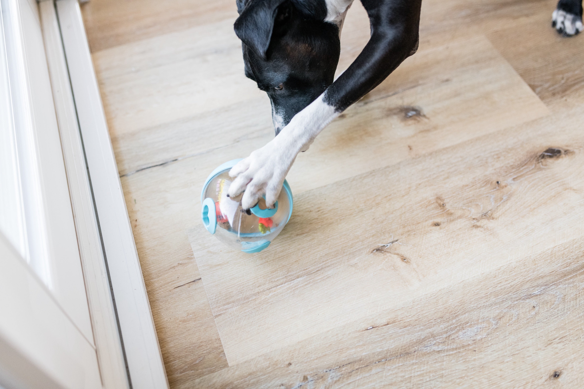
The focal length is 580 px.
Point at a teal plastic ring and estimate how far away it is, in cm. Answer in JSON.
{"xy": [209, 215], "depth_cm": 80.9}
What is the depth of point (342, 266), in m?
0.890
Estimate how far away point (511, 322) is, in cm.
84.0
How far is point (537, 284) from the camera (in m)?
0.863
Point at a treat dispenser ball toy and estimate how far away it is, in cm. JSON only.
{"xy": [237, 217], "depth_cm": 81.0}
